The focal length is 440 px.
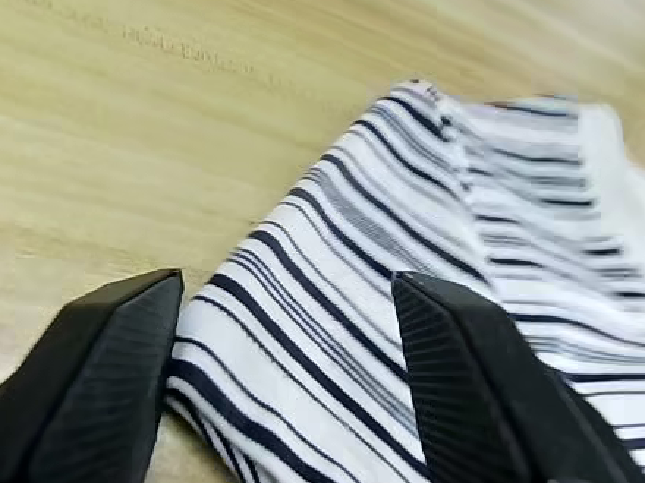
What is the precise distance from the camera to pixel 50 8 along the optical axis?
13.6 centimetres

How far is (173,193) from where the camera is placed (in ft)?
0.39

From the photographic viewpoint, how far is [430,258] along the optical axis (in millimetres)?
145

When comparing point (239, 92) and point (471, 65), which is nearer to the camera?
point (239, 92)

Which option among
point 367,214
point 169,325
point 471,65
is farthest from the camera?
point 471,65

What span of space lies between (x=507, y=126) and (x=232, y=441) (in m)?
0.18

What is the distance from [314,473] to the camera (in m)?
0.09

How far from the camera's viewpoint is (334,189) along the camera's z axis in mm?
142

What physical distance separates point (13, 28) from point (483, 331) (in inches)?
5.81

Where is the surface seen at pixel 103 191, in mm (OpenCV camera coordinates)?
(-56, -13, 111)

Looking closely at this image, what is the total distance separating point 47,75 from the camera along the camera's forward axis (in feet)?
0.40

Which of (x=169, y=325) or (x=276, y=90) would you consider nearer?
(x=169, y=325)

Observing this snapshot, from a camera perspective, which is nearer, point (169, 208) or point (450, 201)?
point (169, 208)

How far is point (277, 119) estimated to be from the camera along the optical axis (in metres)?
0.15

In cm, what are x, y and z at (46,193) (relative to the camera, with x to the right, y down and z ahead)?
(-6.7, -1.1, 10.5)

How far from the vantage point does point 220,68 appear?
0.504 feet

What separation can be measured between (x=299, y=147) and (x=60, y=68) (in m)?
0.07

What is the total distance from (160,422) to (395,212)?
3.76 inches

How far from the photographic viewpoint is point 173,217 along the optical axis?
0.11 metres

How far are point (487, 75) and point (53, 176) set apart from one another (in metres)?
0.21

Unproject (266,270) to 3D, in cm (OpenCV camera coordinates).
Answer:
(-1.5, 0.8, 11.6)

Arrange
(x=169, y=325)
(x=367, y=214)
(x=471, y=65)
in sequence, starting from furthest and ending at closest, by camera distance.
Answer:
(x=471, y=65)
(x=367, y=214)
(x=169, y=325)

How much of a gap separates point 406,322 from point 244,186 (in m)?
0.07
